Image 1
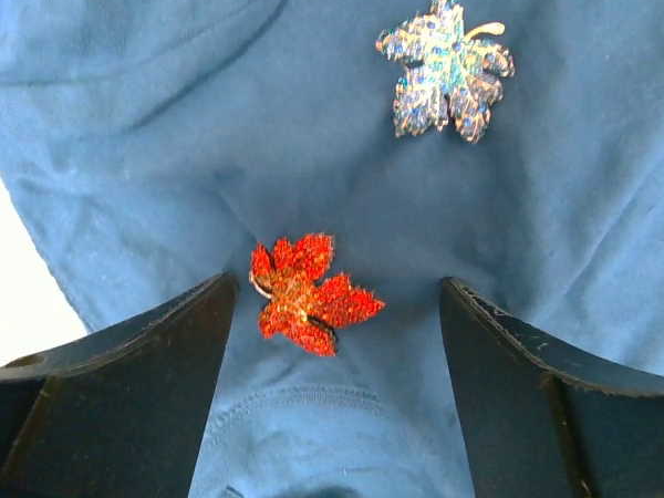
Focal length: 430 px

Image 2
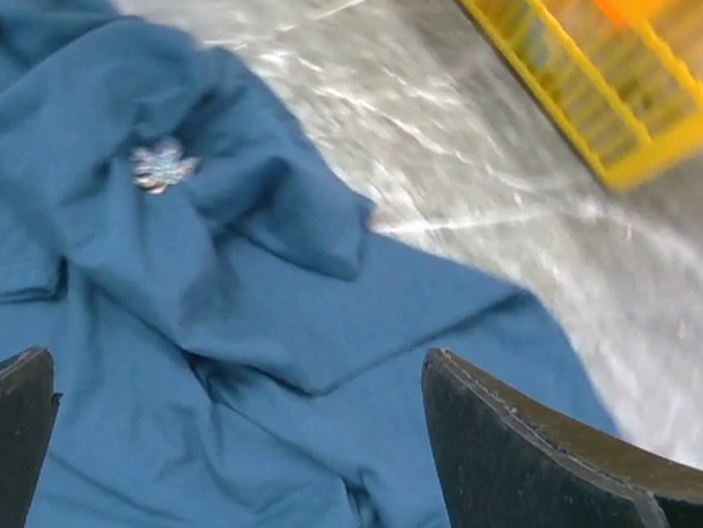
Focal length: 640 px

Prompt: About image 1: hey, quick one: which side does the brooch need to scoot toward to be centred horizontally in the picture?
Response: left

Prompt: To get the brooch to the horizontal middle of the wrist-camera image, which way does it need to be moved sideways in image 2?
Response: right

